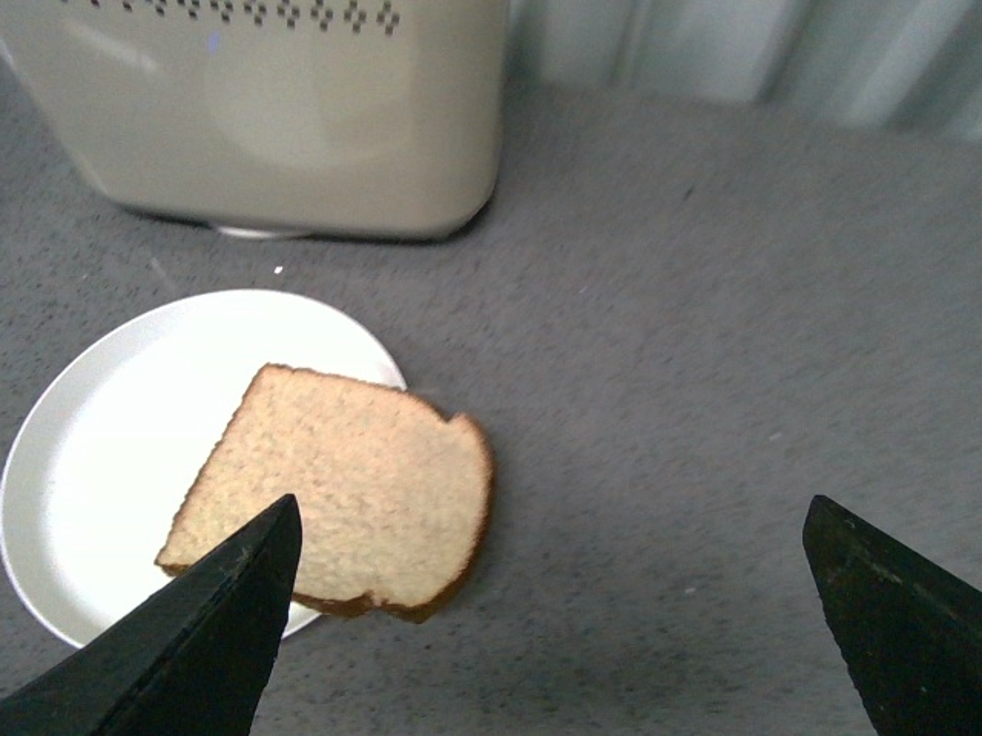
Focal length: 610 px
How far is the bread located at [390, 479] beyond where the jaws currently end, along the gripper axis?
about 5.2 in

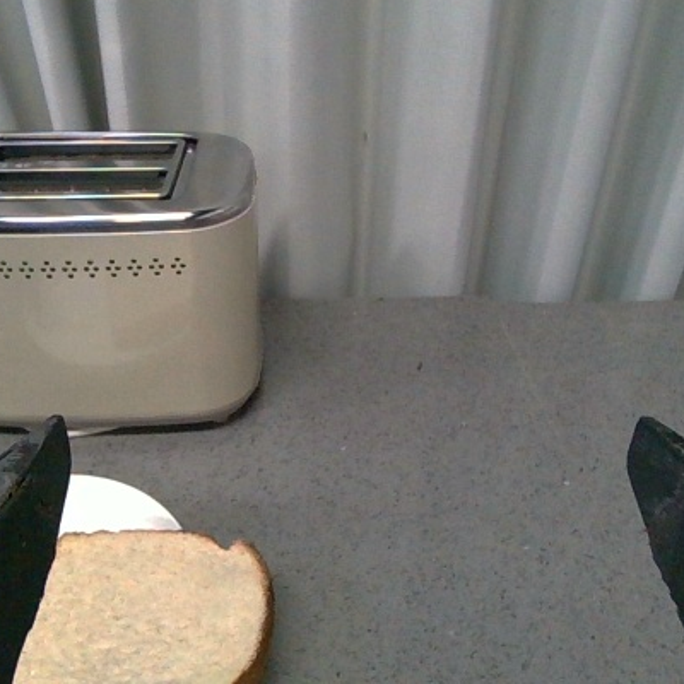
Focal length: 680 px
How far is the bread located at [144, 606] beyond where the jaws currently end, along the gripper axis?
about 5.8 in

